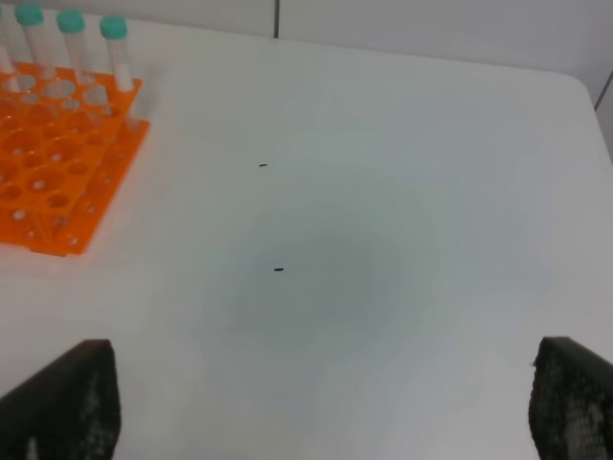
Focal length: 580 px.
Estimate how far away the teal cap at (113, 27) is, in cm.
46.4
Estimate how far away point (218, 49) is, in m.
0.677
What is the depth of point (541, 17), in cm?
64.1
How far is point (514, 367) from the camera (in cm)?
42.6
